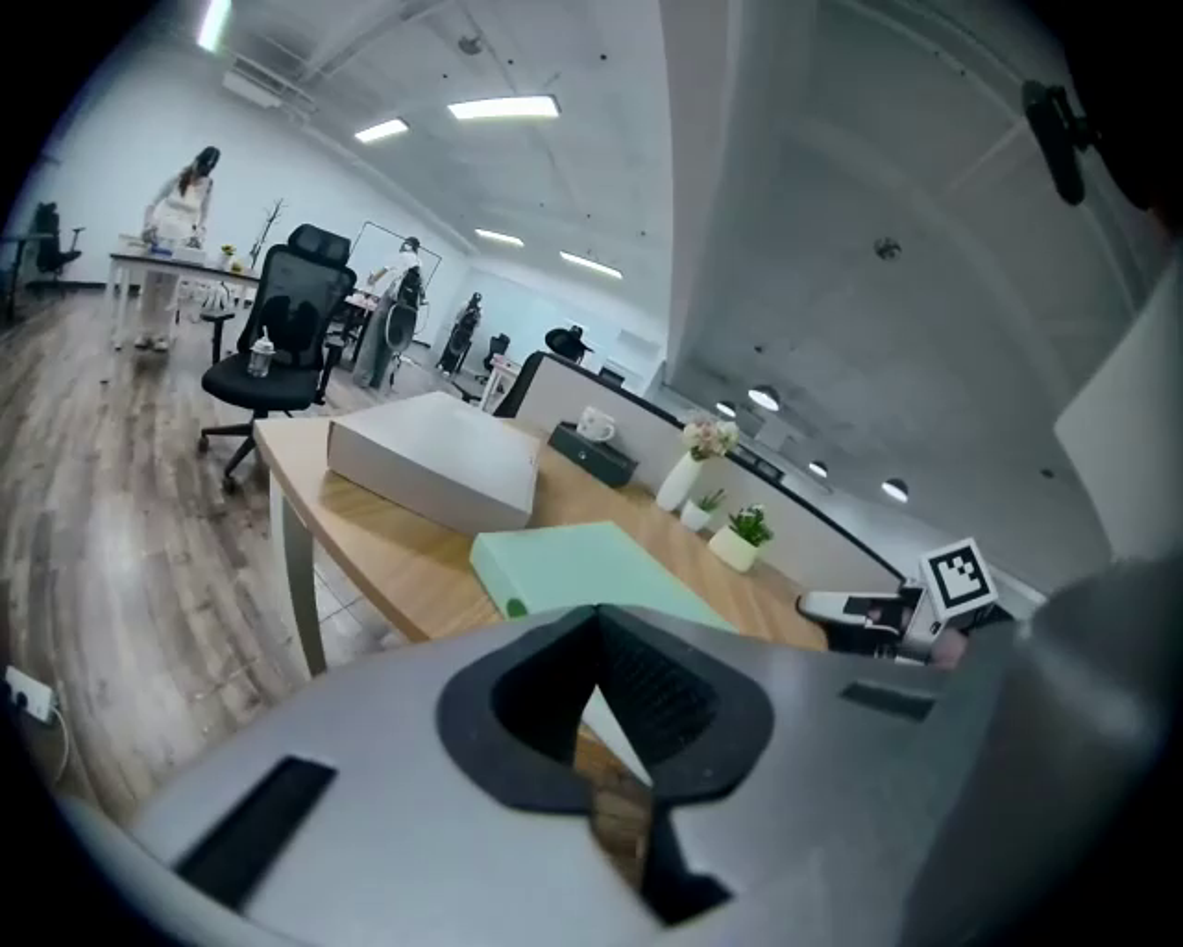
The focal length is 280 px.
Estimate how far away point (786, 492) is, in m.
0.807
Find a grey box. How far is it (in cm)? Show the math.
Location: (614, 468)
Endpoints: (555, 431), (628, 477)
Size in pixels = sqrt((628 - 555)^2 + (477 - 431)^2) = 86 px
Real size ≈ 25.0 cm
Depth = focal length * real size / size in pixels = 280 * 25.0 / 86 = 81.4 cm
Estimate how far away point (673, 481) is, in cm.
81.8
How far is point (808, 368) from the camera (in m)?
3.769
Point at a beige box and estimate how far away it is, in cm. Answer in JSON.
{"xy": [440, 459], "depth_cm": 28.7}
